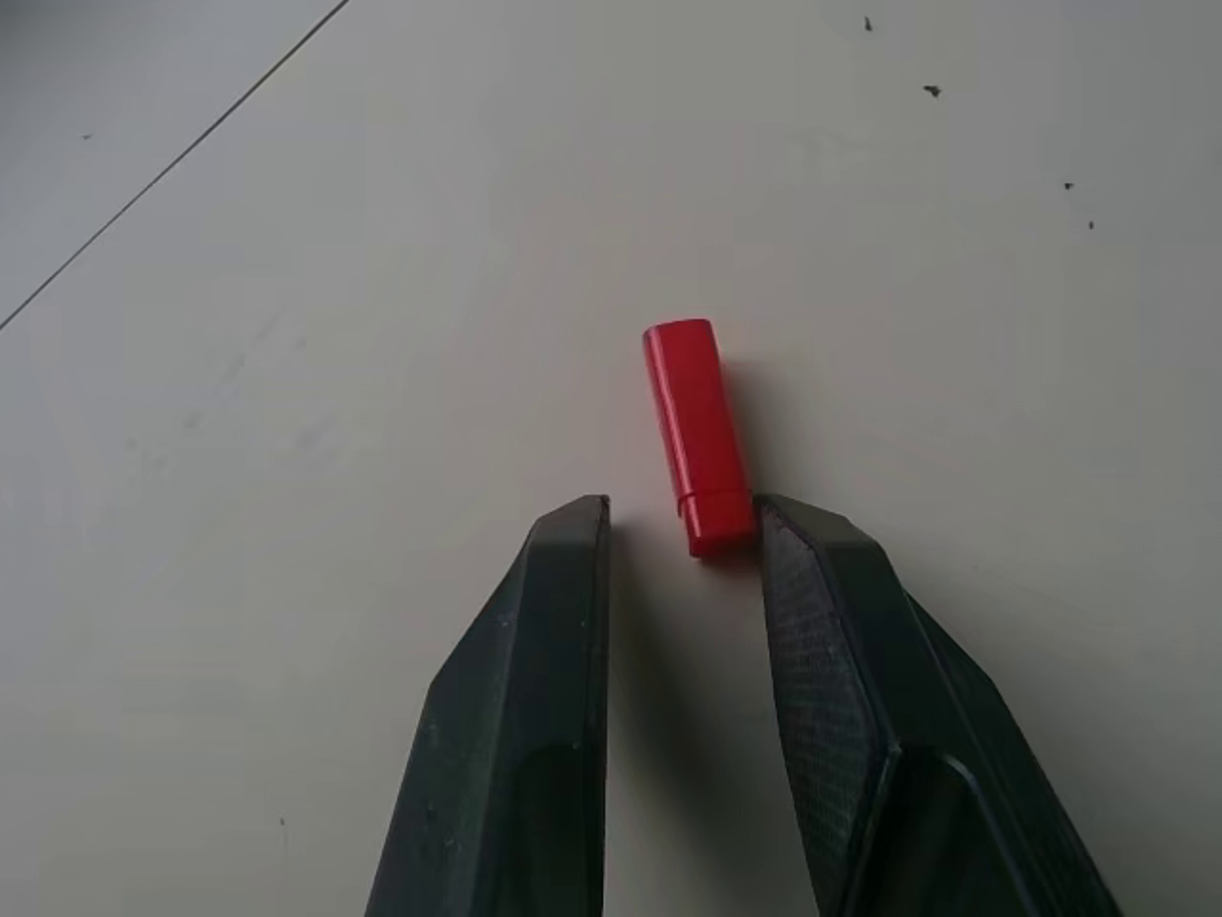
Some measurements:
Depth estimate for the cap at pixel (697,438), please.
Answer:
9.8 cm
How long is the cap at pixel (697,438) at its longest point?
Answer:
3.2 cm
